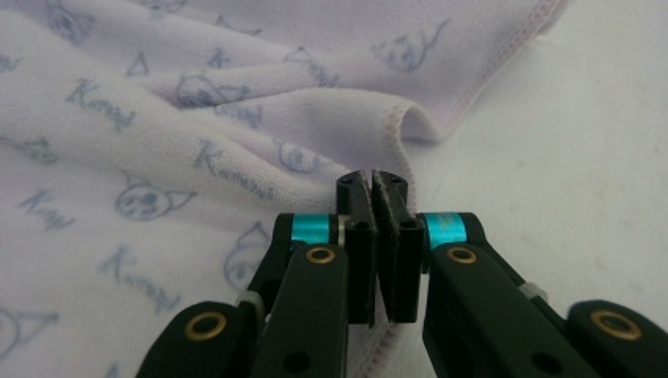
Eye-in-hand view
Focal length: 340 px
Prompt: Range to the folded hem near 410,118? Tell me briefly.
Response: About 0.119 m from the camera.

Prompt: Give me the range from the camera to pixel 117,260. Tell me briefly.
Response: Roughly 0.099 m from the viewpoint.

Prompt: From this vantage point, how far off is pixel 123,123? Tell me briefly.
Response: Maybe 0.126 m.

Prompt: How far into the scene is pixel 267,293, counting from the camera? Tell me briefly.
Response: 0.071 m.

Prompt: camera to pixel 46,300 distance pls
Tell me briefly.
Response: The camera is 0.096 m from pixel 46,300.

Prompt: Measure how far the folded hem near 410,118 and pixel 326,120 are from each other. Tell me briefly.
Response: Approximately 0.029 m.

